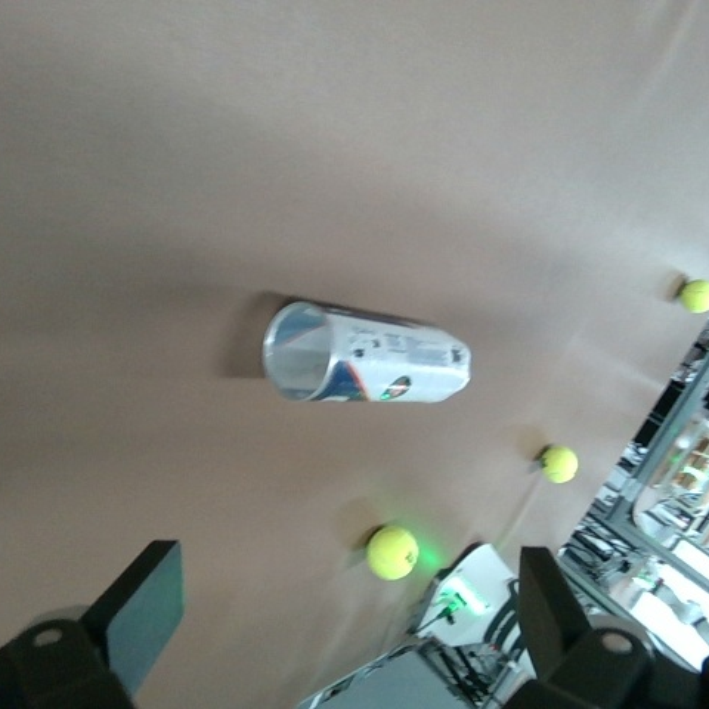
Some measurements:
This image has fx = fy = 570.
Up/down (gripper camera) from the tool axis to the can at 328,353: Up
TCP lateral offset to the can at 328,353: 3.3cm to the left
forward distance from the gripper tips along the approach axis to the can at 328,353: 26.6cm
